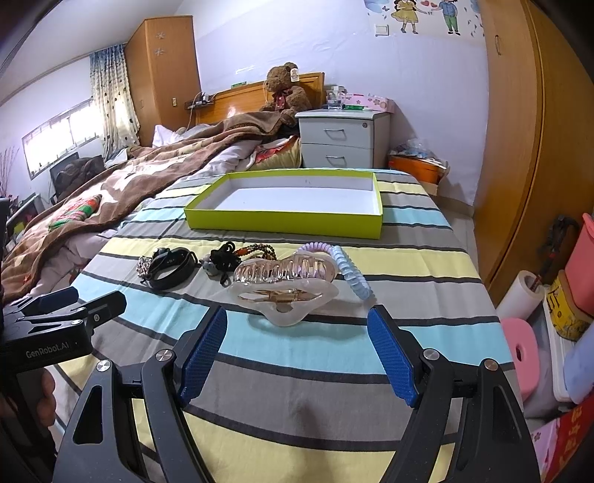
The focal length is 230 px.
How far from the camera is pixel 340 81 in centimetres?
119.4

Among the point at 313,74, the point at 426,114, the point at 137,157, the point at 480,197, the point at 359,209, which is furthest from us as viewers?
the point at 137,157

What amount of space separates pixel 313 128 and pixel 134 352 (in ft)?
3.744

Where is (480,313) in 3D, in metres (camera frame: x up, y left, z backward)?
(-0.061, -0.177, -0.160)

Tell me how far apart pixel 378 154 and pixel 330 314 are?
3.567 feet

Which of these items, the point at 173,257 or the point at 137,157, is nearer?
the point at 173,257

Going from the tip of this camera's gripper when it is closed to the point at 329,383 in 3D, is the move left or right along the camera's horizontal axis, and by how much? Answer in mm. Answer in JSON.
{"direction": "right", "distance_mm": 23}

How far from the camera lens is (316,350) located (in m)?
0.165

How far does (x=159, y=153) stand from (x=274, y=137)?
2.861 feet

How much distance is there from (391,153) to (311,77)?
727mm

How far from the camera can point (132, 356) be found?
0.159 meters

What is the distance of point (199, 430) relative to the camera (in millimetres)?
113

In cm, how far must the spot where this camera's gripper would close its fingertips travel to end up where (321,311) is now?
7.2

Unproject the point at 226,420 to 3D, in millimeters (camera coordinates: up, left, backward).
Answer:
(-119, 48, -121)

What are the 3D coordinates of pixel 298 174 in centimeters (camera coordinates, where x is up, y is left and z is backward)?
(13.5, -0.6, -39.3)

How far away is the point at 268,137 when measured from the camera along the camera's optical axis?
1.110 metres

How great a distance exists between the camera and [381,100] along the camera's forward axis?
3.319ft

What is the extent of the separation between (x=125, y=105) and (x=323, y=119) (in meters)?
2.477

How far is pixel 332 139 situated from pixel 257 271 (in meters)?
1.024

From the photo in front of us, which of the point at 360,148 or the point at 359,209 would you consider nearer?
the point at 359,209

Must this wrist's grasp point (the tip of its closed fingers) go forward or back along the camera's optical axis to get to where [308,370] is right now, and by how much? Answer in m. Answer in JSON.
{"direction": "forward", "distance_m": 0.022}

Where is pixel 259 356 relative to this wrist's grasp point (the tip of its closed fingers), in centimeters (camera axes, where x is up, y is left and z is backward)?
(-4.7, 2.9, -3.5)

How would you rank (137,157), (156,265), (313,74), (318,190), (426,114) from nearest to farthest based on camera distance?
1. (156,265)
2. (318,190)
3. (426,114)
4. (313,74)
5. (137,157)

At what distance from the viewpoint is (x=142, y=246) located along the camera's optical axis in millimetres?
307

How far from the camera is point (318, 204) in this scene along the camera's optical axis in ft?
1.136

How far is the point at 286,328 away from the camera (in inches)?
7.25
